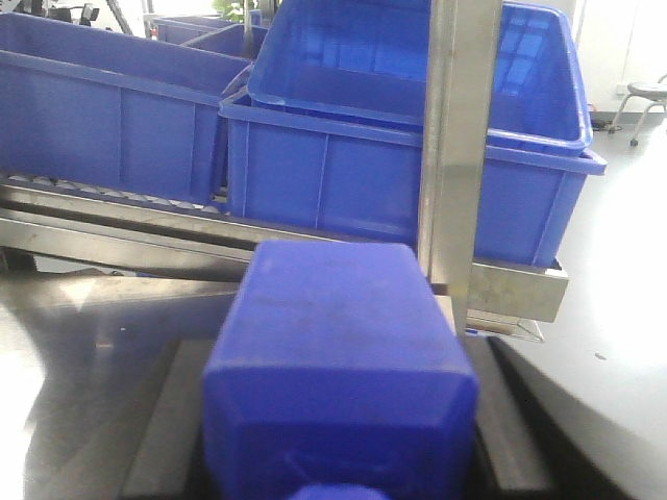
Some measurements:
The spot at pixel <375, 279> and the spot at pixel <219, 460> differ in depth, and the closer of them is the spot at pixel <219, 460>.
Of the spot at pixel <178, 335> and the spot at pixel <368, 273>, the camera is farther from the spot at pixel <178, 335>.
When the spot at pixel <221, 445> and the spot at pixel <483, 124> are compared by distance to the camera, the closer is the spot at pixel <221, 445>.
The spot at pixel <498, 154> has a depth from the camera of 60 centimetres.
Straight-line distance, the spot at pixel <221, 445> to the spot at pixel <498, 154>: 58 centimetres.
A string stretched from the spot at pixel <219, 460> to the spot at pixel <178, 335> would measure 49 centimetres.
